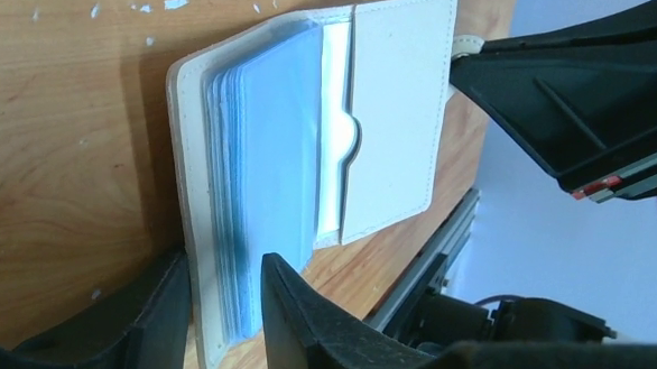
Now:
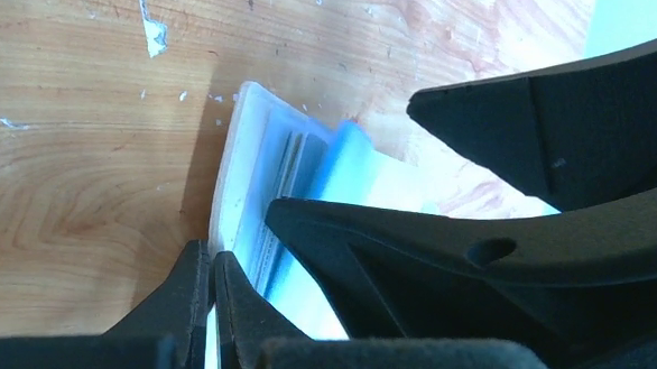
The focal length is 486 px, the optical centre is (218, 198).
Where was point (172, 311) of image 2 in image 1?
on the gripper
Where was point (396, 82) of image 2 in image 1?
out of view
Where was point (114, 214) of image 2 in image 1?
[27, 187]
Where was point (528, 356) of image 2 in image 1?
on the gripper
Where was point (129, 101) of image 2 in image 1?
[16, 28]
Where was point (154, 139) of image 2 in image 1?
[64, 77]
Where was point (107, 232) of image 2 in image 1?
[20, 212]
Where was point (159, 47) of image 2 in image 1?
out of view
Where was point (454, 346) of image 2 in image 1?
on the gripper
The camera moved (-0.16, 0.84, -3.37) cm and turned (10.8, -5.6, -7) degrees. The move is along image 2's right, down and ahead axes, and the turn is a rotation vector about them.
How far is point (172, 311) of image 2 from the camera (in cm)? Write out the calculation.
Same point in image 1: it moves with the camera, so can't triangulate
Estimated depth ≈ 9.3 cm
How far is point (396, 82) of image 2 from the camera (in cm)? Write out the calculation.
Same point in image 1: out of view, so can't triangulate
Estimated depth ≈ 24.5 cm
